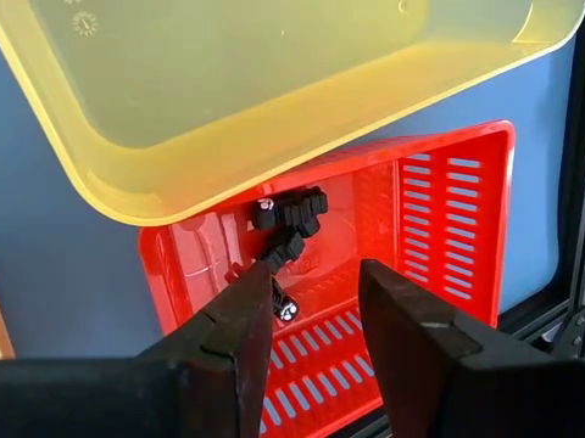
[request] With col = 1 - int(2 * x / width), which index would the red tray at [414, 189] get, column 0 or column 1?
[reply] Column 0.
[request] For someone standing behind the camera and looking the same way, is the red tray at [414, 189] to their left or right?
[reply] Right.
